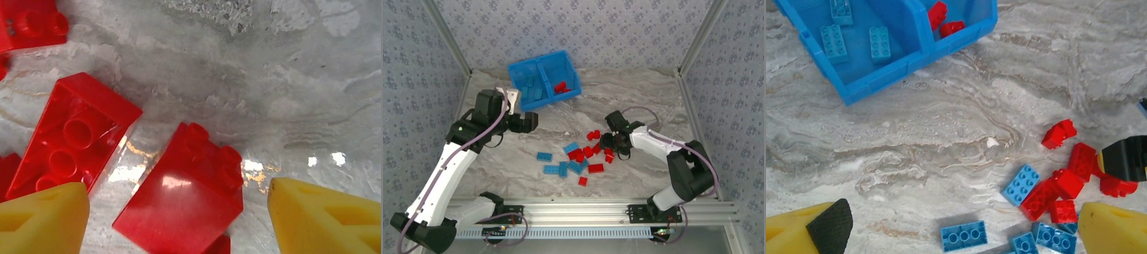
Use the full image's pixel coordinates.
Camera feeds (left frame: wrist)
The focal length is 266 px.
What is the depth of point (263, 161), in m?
0.11
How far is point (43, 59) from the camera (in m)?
0.12
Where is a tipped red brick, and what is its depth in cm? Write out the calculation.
Pixel: (184, 200)
Endpoints: (149, 172), (228, 225)
Size in the image = √((228 - 149)² + (225 - 172)²) = 95 px
Real size ≈ 3.1 cm
Distance from the camera = focal length × real size / size in the image = 266 × 3.1 / 95 = 8.7 cm
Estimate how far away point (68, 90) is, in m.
0.10
